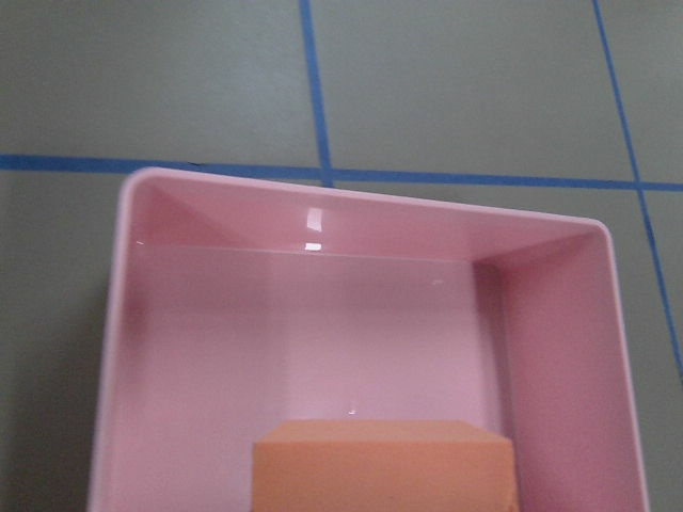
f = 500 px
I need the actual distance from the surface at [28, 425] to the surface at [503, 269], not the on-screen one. 35.2 cm.
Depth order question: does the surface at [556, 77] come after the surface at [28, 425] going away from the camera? Yes.
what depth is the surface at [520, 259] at 39.4 cm.
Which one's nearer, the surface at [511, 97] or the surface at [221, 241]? The surface at [221, 241].
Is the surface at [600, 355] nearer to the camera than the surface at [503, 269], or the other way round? The surface at [600, 355].
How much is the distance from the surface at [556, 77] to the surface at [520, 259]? 25.3 cm.
